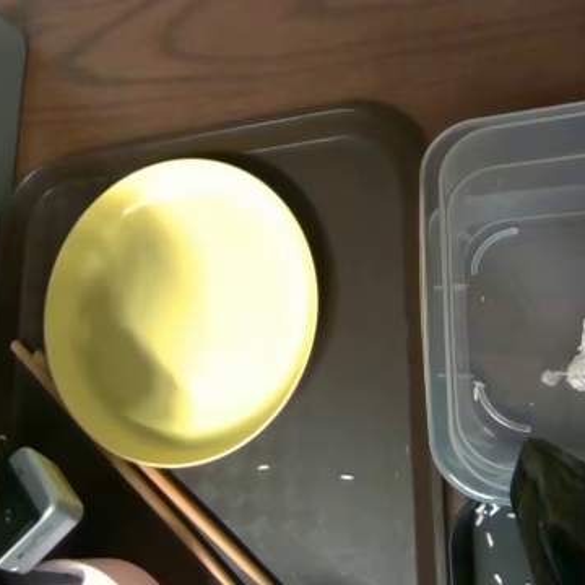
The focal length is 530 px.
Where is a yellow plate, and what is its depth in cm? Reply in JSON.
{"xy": [182, 307], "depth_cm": 33.4}
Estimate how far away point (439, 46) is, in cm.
30.4
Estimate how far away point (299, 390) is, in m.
0.298
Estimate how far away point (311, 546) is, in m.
0.281
